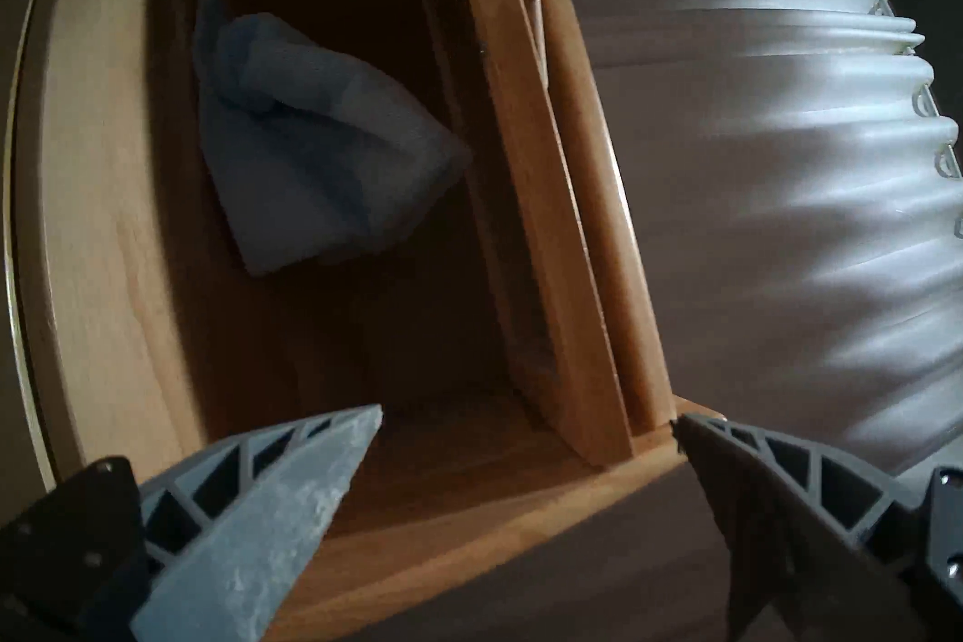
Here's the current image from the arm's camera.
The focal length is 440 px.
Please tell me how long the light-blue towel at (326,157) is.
Looks like 15.7 cm.
